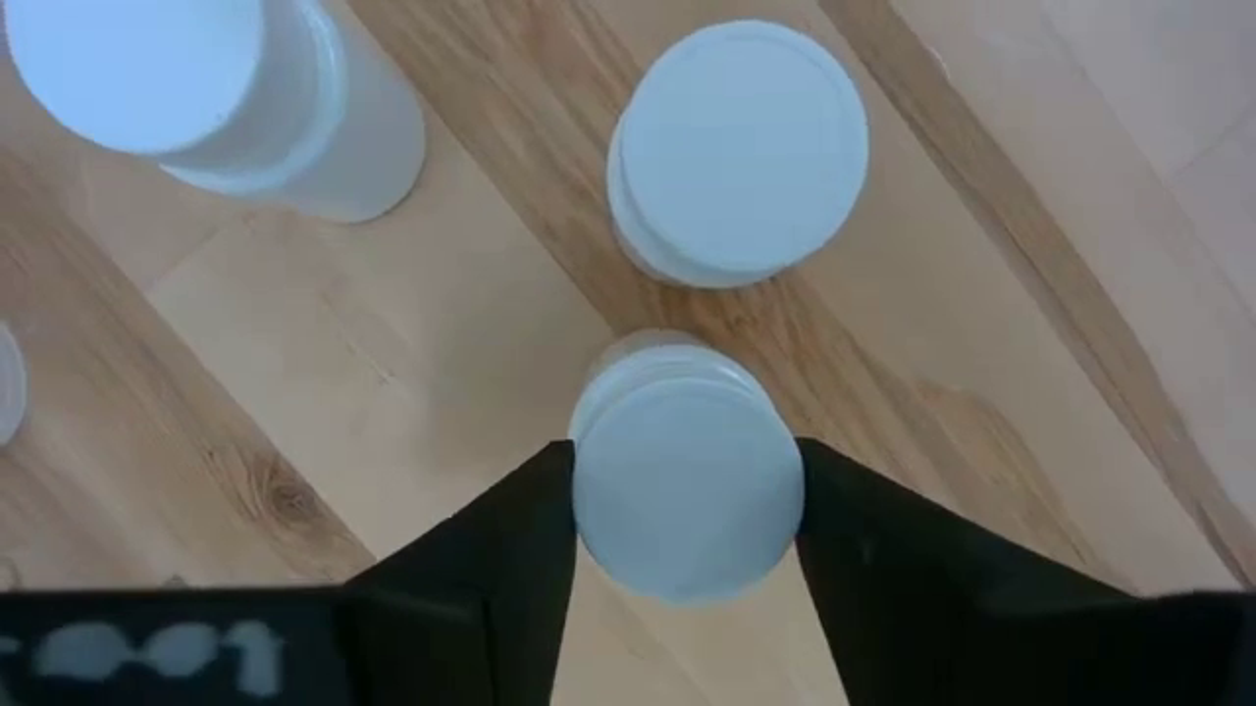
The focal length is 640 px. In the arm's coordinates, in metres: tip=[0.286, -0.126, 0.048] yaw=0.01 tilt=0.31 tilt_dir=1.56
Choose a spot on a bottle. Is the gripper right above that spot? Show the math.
Bottle: pixel (687, 481)
Going straight down, the gripper lands at: (691, 469)
Gap right in the image ≈ -0.002 m
Gap up in the image ≈ 0.002 m
Image right, in the arm's axes = (cos(yaw), sin(yaw)) = (cos(0.01), sin(0.01)) = (1.000, 0.010)
Image up, in the arm's axes = (-sin(yaw), cos(yaw)) = (-0.010, 1.000)
Move = gap right × image right + gap up × image up = -0.002 × (1.000, 0.010) + 0.002 × (-0.010, 1.000) = (-0.002, 0.002) m
Target = tip + move = (0.286, -0.126) + (-0.002, 0.002) = (0.284, -0.124) m
Distance to move = √((-0.002)² + 0.002²) = 0.003 m
Lined up (within 0.02 m)? 0.003 < 0.02, so yes
